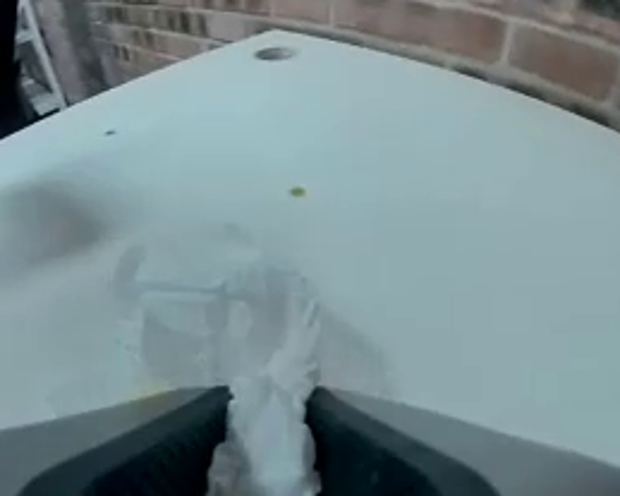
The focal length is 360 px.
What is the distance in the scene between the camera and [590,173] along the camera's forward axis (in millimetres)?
260

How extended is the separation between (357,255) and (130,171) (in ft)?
0.609

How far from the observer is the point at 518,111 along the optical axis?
32.6 centimetres

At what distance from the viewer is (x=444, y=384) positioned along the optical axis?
15.4cm

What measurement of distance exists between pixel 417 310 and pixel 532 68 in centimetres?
33.5

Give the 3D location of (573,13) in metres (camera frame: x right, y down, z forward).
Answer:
(0.269, -0.223, 0.279)

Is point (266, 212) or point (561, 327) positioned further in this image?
point (266, 212)

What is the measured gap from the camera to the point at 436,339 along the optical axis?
0.169 metres

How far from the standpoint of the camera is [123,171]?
0.256 m

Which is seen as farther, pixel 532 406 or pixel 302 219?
pixel 302 219

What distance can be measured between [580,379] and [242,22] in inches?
26.40

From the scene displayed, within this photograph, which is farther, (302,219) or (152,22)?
(152,22)

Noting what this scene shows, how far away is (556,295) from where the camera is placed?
0.603 feet

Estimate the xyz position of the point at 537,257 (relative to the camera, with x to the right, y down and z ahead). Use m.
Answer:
(0.136, 0.008, 0.202)

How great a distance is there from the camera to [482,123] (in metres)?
0.308

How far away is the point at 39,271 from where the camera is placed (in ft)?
0.612

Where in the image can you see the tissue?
(259, 367)

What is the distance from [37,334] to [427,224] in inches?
9.14
